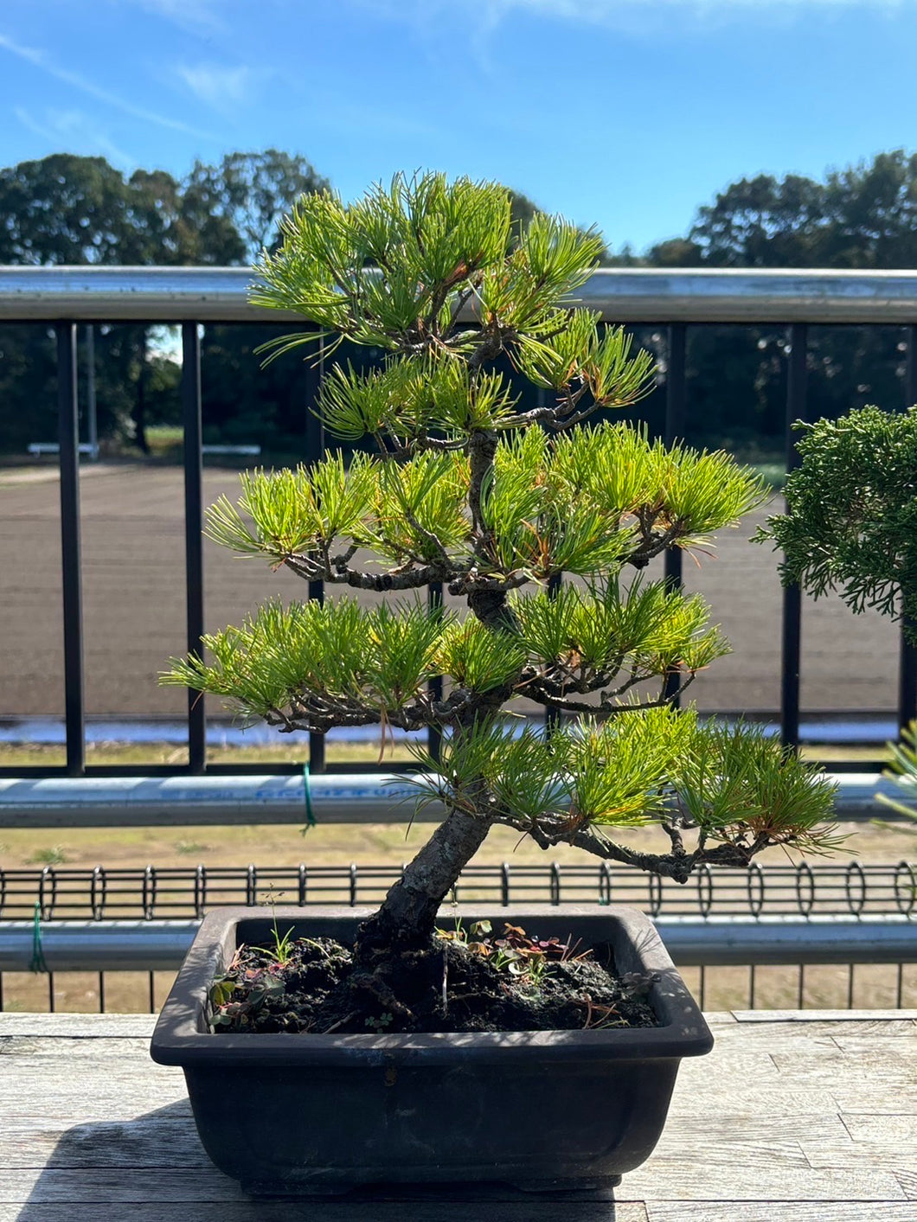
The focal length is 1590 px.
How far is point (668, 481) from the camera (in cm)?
92.0
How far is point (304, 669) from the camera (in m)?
0.90
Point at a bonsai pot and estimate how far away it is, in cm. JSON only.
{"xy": [429, 1076], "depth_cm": 88.5}
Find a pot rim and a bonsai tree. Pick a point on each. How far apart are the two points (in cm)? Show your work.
Pot rim: at (425, 1045), depth ≈ 87.0 cm
Bonsai tree: at (496, 553), depth ≈ 91.1 cm
Offset in the image plane ≈ 27.4 cm
Depth offset = 91.1 − 87.0 = 4.1 cm
Total distance = √(offset in the image plane² + depth offset²) = √(27.4² + 4.1²) = 27.7 cm
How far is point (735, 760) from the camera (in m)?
0.94
